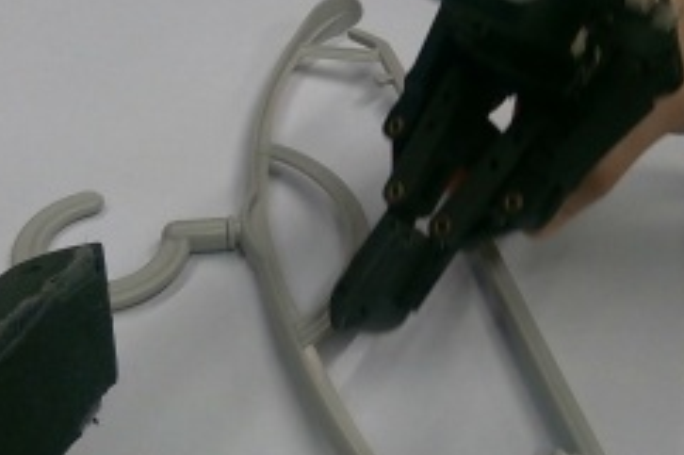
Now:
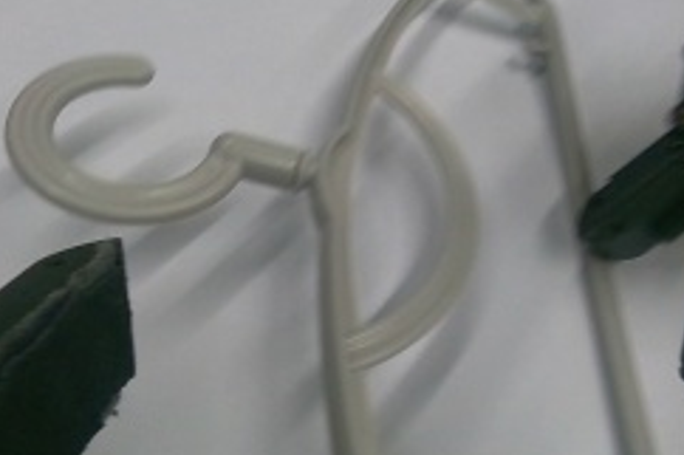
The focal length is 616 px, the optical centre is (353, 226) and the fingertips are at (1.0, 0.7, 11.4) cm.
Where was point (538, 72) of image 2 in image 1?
[384, 100]
